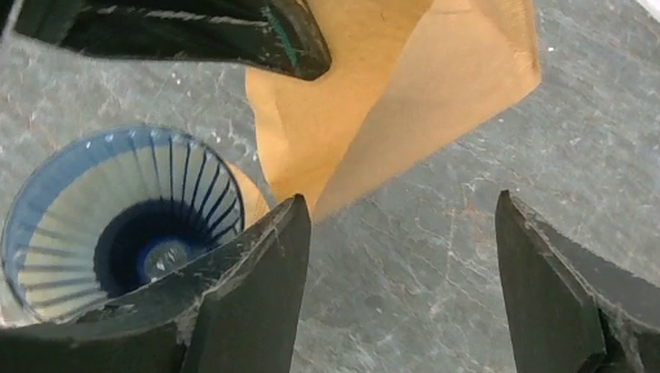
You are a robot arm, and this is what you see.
point column 274, row 329 range from camera:
4.7 inches
point column 284, row 328 observed depth:
5.0 inches
measured depth of point column 344, row 181:
6.7 inches
nearer to lens (point column 317, row 102 / point column 494, row 26):
Point column 494, row 26
point column 437, row 44 depth:
5.7 inches
camera range to point column 448, row 279:
16.2 inches
